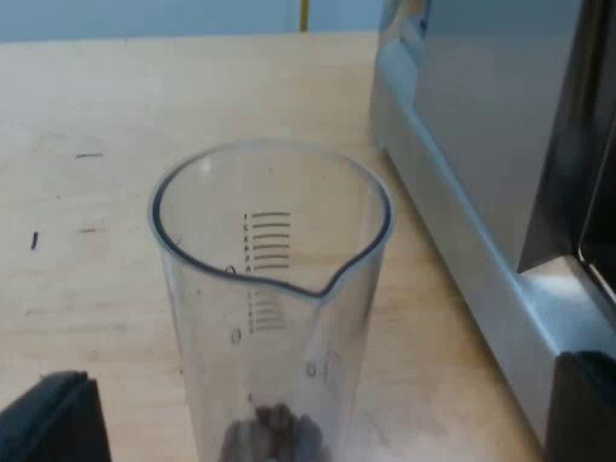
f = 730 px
In this image, the depth of the coffee machine @ (495, 100) is roughly 249 mm.
In this image, the depth of the table @ (33, 161) is roughly 371 mm.
In this image, the depth of the surface at (248, 139) is roughly 398 mm.
